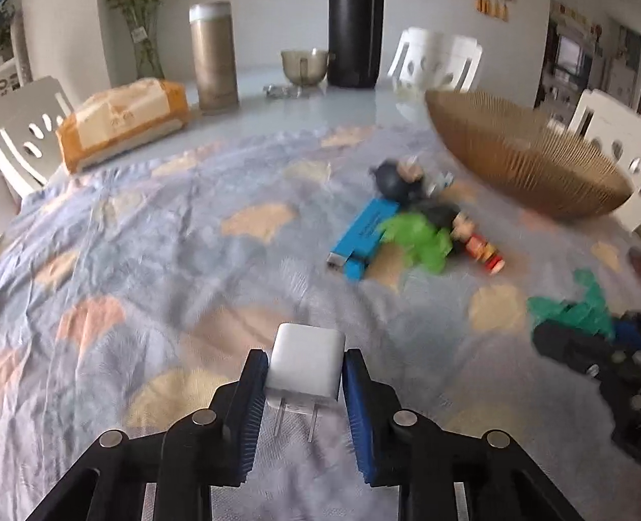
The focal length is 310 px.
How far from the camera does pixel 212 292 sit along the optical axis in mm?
178

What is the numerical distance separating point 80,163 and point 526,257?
0.509m

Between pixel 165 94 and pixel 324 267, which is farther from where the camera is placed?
pixel 165 94

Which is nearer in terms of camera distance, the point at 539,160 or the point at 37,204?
the point at 539,160

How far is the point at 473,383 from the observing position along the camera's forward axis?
14.0 cm

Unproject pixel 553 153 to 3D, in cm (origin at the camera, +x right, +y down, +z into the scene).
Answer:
(32.6, -15.4, 33.0)

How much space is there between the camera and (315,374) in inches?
4.09

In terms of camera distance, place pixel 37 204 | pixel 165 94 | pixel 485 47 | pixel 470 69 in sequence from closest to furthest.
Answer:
1. pixel 37 204
2. pixel 165 94
3. pixel 470 69
4. pixel 485 47

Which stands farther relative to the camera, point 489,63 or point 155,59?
point 489,63

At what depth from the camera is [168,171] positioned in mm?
294

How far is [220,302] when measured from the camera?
0.173 meters

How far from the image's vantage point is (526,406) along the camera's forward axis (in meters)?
0.127

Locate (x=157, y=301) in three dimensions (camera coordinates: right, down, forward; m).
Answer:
(-0.098, 0.024, 0.170)

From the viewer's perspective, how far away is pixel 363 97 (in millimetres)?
546

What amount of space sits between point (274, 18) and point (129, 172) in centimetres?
83.6

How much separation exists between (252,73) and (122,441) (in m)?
0.922

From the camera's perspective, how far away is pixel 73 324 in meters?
0.151

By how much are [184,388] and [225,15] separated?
0.509 meters

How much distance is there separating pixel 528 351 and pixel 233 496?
17.5 centimetres

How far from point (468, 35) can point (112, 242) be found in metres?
1.456

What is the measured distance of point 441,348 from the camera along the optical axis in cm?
15.6

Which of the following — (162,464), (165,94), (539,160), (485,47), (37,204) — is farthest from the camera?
(485,47)

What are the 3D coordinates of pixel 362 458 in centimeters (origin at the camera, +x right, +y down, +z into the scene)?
(1.2, 5.2, 7.0)
